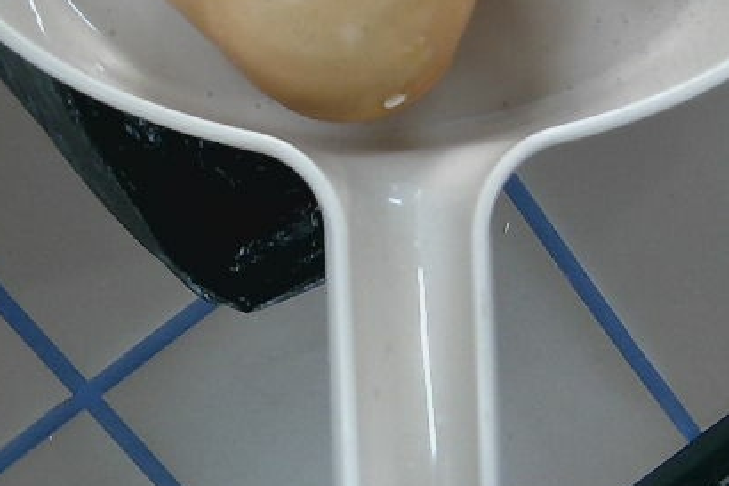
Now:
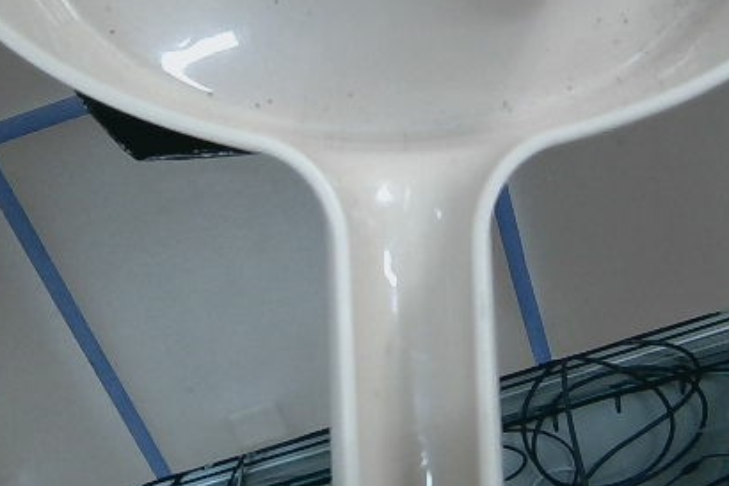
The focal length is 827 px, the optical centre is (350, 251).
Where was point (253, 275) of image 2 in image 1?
hidden
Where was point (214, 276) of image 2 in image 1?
hidden
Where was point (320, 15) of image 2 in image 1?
hidden
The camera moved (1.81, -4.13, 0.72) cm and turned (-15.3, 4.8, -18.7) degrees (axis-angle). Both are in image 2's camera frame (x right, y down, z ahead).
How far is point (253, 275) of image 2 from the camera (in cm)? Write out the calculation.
In image 1: hidden, so can't triangulate
Depth ≈ 51.2 cm
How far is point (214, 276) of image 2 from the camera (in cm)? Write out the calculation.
In image 1: hidden, so can't triangulate
Depth ≈ 51.0 cm
